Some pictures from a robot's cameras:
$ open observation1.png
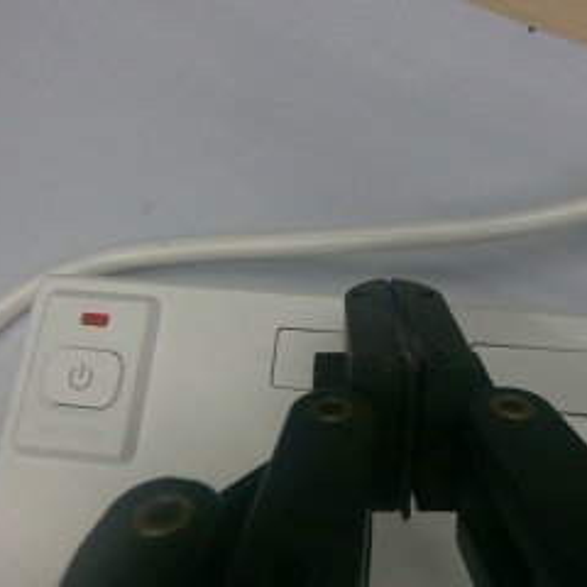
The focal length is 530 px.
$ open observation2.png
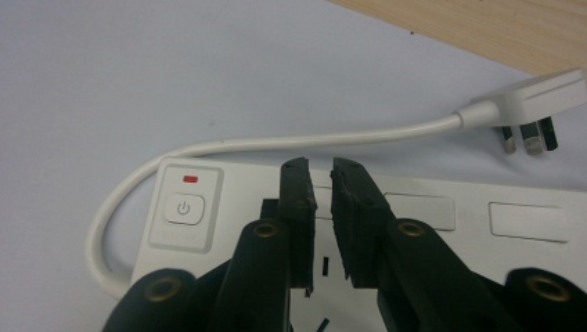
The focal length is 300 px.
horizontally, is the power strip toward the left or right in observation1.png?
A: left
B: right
A
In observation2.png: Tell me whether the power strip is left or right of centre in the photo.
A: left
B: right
B
